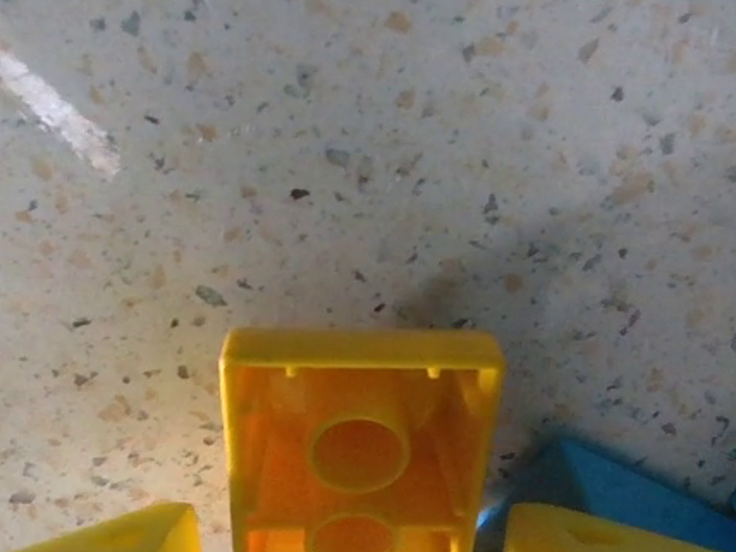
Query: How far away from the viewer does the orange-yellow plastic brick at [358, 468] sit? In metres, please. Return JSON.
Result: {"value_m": 0.086}
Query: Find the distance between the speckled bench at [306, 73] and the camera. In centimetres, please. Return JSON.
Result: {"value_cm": 8.2}
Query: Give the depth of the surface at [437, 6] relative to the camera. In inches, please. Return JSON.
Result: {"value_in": 3.1}
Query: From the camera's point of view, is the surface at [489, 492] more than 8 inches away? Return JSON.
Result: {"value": false}
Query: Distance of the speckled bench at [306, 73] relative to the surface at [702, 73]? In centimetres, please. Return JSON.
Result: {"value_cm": 4.9}
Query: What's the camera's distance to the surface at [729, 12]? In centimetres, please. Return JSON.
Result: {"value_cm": 8.2}
